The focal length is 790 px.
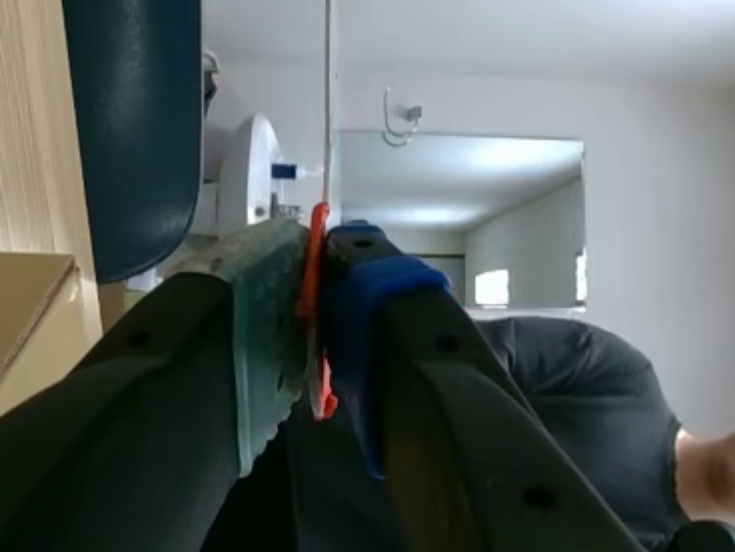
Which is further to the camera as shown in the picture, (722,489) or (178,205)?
(722,489)

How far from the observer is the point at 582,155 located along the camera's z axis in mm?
2670

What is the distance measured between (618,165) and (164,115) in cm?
232.7

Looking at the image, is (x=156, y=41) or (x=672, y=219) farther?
(x=672, y=219)

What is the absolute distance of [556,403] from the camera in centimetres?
114.0

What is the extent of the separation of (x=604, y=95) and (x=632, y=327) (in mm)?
809

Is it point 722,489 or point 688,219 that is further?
point 688,219

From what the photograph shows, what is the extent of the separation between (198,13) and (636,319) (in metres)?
2.332

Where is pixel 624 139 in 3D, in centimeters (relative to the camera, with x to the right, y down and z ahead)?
(89.4, -47.7, 267.4)

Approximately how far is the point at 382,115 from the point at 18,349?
255.6 centimetres

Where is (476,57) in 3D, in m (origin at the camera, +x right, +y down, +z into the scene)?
(0.357, -0.718, 2.520)

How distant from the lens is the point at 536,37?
2334 mm

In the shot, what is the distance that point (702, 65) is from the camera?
2.489 metres

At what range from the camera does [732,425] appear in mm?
2629

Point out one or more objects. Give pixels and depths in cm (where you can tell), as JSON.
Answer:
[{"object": "white paddle", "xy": [330, 57]}, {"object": "person", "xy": [600, 399], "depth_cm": 114.7}]

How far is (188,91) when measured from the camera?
613 mm

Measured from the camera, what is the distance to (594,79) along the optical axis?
2.668 meters

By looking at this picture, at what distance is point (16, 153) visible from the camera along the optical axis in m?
0.433
